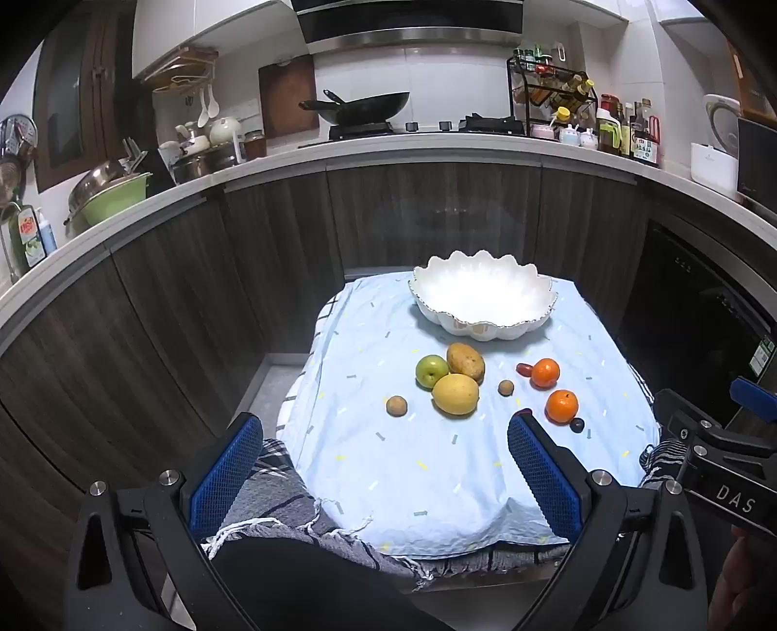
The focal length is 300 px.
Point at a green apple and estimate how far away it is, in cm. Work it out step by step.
Position in the image: (431, 371)
Edges: (417, 382), (443, 358)
Size in pixels = sqrt((443 - 417)^2 + (382 - 358)^2) = 35 px
Real size: about 4.9 cm
Distance = focal length * real size / size in pixels = 300 * 4.9 / 35 = 42.0 cm
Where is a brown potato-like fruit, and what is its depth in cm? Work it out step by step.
Position in the image: (464, 361)
Edges: (447, 352), (485, 369)
Size in pixels = sqrt((485 - 447)^2 + (369 - 352)^2) = 42 px
Real size: about 6.2 cm
Distance = focal length * real size / size in pixels = 300 * 6.2 / 42 = 44.3 cm
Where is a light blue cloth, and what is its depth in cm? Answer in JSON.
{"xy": [388, 461], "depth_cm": 32.9}
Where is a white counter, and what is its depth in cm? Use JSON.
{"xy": [339, 151], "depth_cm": 65.4}
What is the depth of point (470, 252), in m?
0.814
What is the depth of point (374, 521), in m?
0.269
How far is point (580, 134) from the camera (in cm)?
73.6
